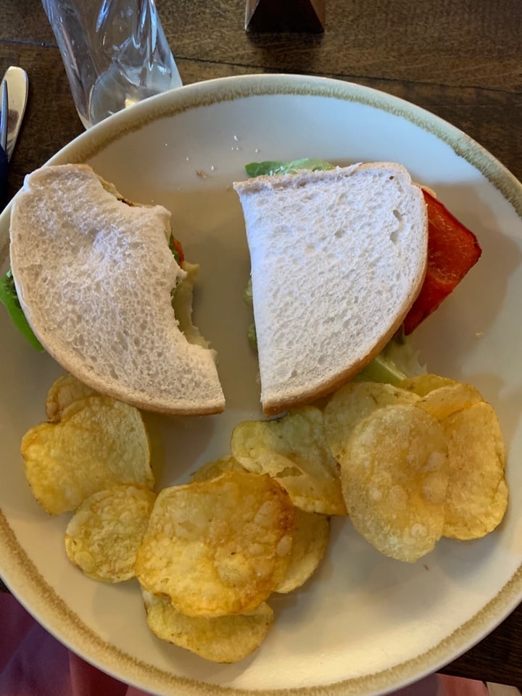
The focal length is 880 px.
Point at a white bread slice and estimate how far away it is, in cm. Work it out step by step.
Location: (330, 273)
Edge pixels: (286, 408), (362, 164)
Size in pixels = sqrt((362 - 286)^2 + (408 - 164)^2) = 256 px
Real size ≈ 11.4 cm
Depth = focal length * real size / size in pixels = 880 * 11.4 / 256 = 39.2 cm
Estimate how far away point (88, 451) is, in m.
0.388
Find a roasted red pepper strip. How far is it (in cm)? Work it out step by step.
Location: (443, 261)
Edge pixels: (409, 332), (453, 216)
Size in pixels = sqrt((453 - 409)^2 + (332 - 216)^2) = 124 px
Real size ≈ 5.6 cm
Depth = focal length * real size / size in pixels = 880 * 5.6 / 124 = 39.7 cm
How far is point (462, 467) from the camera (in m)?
0.380
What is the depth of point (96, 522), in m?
0.382
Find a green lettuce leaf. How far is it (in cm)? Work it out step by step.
Location: (286, 167)
Edge pixels: (245, 170), (333, 164)
Size in pixels = sqrt((333 - 245)^2 + (170 - 164)^2) = 88 px
Real size ≈ 4.2 cm
Depth = focal length * real size / size in pixels = 880 * 4.2 / 88 = 42.0 cm
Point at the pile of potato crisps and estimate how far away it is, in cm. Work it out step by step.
Location: (264, 497)
Edge pixels: (50, 512), (503, 465)
Size in pixels = sqrt((503 - 50)^2 + (512 - 465)^2) = 455 px
Real size ≈ 19.4 cm
Depth = focal length * real size / size in pixels = 880 * 19.4 / 455 = 37.5 cm
